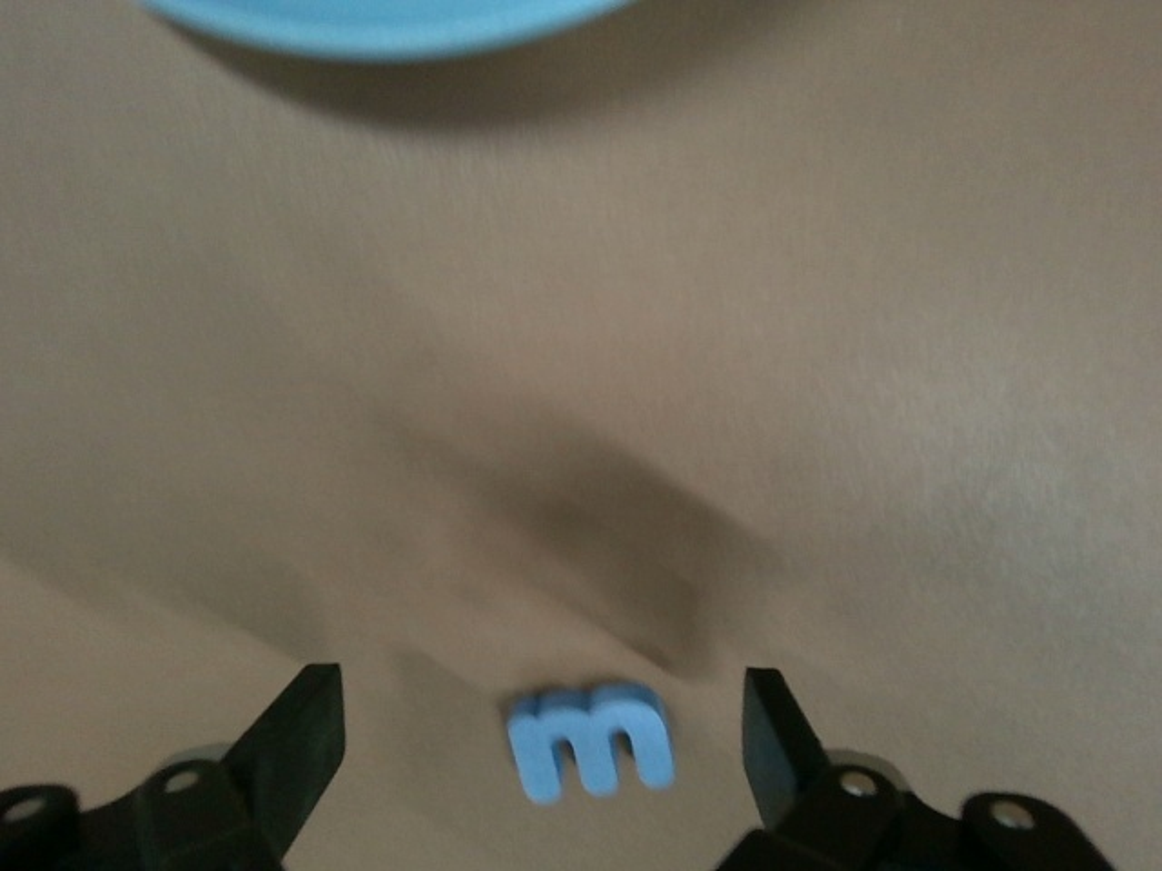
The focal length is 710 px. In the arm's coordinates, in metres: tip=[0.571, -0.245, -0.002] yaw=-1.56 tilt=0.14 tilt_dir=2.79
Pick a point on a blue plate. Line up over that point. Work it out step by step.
Blue plate: pixel (320, 28)
Spot straight below the gripper: (544, 699)
Offset right in the picture ≈ -0.029 m
Offset up in the picture ≈ 0.139 m
Picture right, in the arm's axes = (cos(yaw), sin(yaw)) = (cos(-1.56), sin(-1.56)) = (0.011, -1.000)
Picture up, in the arm's axes = (-sin(yaw), cos(yaw)) = (1.000, 0.011)
Move = offset right * picture right + offset up * picture up = -0.029 * (0.011, -1.000) + 0.139 * (1.000, 0.011) = (0.139, 0.031) m
Target = tip + move = (0.571, -0.245) + (0.139, 0.031) = (0.710, -0.214) m
Distance to move = sqrt(0.139^2 + 0.031^2) = 0.142 m
Already lined up (within 0.02 m)? 0.142 >= 0.02, so no
